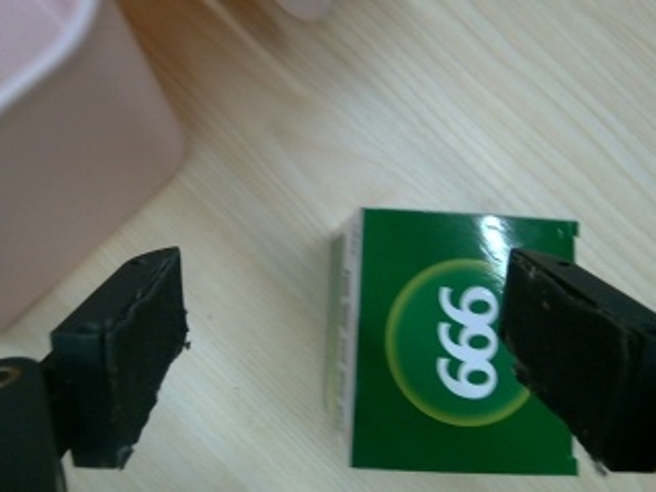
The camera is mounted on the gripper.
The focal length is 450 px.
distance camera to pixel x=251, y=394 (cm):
21.3
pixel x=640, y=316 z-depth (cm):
6.8
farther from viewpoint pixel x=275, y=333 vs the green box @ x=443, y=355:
pixel x=275, y=333
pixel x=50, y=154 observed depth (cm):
12.1
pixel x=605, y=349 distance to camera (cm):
6.9
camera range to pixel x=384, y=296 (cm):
14.9
